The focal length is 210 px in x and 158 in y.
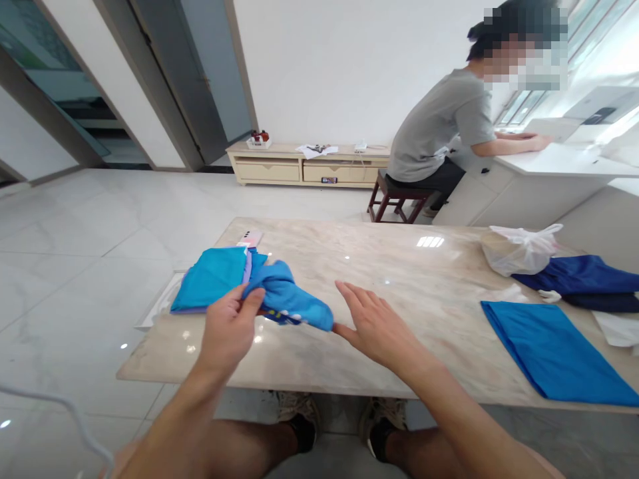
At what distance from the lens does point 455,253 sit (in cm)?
74.0

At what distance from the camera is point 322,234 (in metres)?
0.82

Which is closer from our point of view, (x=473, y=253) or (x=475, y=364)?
(x=475, y=364)

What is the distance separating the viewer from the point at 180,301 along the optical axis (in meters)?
0.52

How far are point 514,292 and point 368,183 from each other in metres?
1.69

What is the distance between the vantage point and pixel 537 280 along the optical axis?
2.051 ft

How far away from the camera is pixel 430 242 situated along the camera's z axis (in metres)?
0.78

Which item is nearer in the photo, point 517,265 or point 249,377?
point 249,377

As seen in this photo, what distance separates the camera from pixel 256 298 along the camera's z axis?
0.923 ft

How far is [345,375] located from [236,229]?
2.305ft

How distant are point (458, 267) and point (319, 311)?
57.3cm

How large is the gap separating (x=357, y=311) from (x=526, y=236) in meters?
0.64

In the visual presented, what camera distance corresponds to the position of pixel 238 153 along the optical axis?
1.85 m

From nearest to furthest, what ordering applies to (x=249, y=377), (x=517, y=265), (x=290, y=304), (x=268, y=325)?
1. (x=290, y=304)
2. (x=249, y=377)
3. (x=268, y=325)
4. (x=517, y=265)

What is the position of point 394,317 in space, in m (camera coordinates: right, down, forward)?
(0.114, 0.159, 0.317)

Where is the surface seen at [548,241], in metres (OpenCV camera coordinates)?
(0.671, 0.008, 0.613)

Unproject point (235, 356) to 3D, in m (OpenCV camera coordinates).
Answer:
(-0.097, 0.177, 0.235)

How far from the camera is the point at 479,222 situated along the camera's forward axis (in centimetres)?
104.4

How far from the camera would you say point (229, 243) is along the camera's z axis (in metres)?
0.76

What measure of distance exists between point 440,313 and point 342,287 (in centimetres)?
35.8

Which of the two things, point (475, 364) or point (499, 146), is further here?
point (499, 146)

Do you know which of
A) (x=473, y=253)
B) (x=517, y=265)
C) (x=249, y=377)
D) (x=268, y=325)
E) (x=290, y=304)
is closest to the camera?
(x=290, y=304)

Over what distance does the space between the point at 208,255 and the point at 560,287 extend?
103.0 cm
